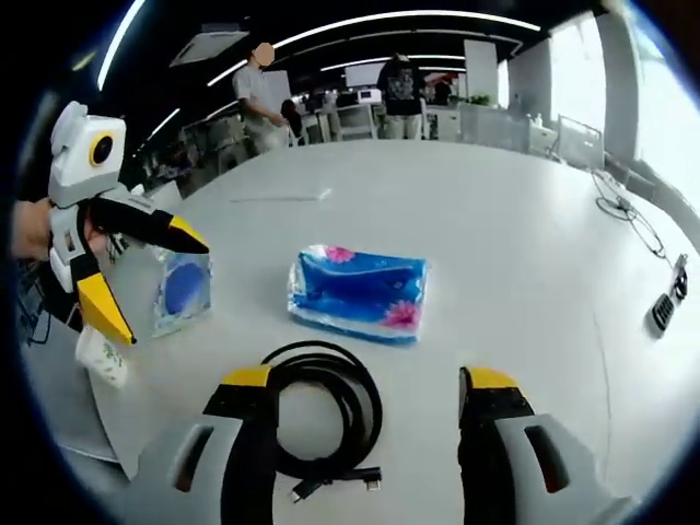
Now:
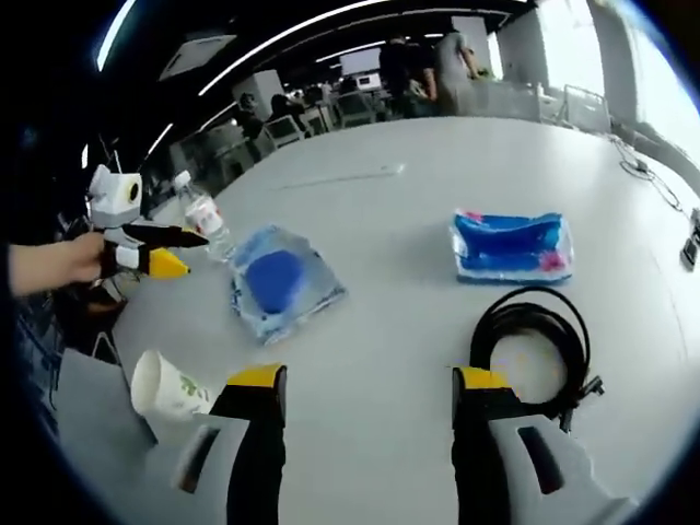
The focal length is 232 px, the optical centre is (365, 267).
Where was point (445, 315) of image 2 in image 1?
[264, 346]
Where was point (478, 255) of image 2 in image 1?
[320, 295]
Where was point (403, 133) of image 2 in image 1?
[359, 155]
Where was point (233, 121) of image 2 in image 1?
[238, 116]
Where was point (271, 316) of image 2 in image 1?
[167, 315]
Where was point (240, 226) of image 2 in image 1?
hidden
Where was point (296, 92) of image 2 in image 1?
[304, 96]
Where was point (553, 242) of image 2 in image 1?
[414, 293]
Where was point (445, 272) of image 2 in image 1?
[286, 307]
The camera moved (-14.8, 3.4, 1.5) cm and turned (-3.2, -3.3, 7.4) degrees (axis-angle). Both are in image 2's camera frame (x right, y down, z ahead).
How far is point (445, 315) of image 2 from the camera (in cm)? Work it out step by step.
In image 1: (264, 346)
Lens distortion: too large to triangulate
Depth by eye ≈ 19.5 cm
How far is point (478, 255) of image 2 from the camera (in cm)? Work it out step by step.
In image 1: (320, 295)
Lens distortion: too large to triangulate
Depth by eye ≈ 22.3 cm
